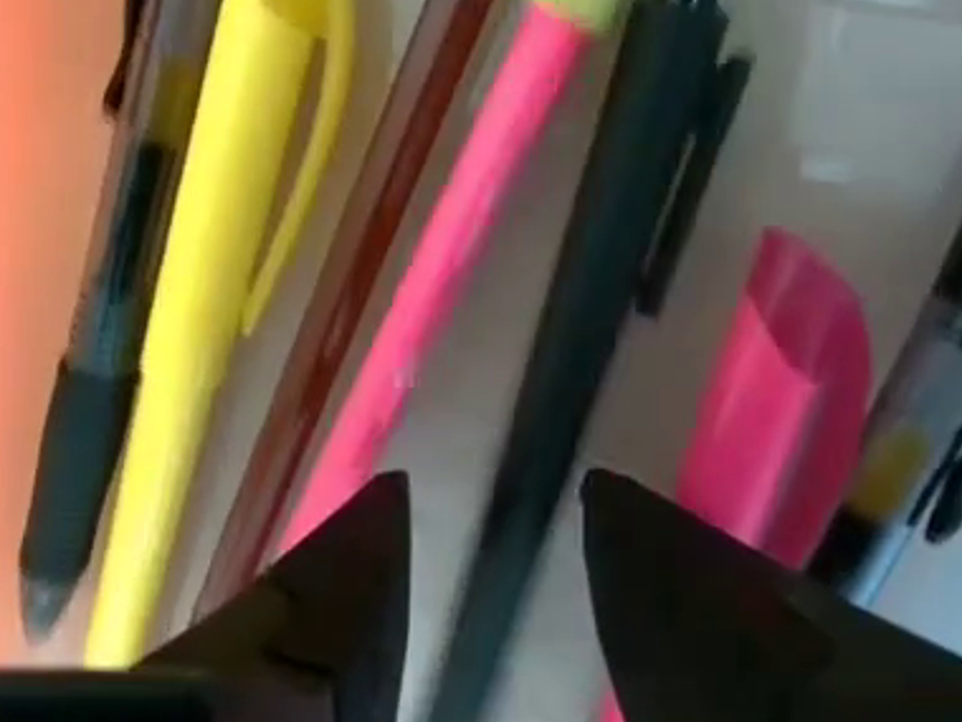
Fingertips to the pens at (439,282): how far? The gap between the jaw tips and the pens at (439,282) is about 3.1 cm.
